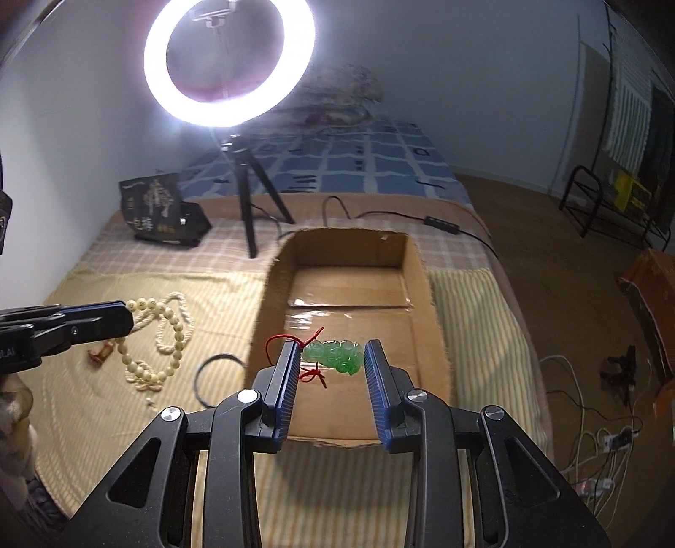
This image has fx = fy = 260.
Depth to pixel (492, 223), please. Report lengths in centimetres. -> Close to 106.7 centimetres.
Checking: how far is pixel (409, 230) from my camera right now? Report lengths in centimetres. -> 44.7 centimetres or so.
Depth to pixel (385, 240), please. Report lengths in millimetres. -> Maybe 345 millimetres.
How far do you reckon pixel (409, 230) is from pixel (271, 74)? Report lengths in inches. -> Approximately 13.4 inches.
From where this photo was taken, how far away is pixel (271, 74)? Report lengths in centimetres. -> It's roughly 25.7 centimetres from the lens.
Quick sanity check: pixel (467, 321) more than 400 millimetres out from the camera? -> No
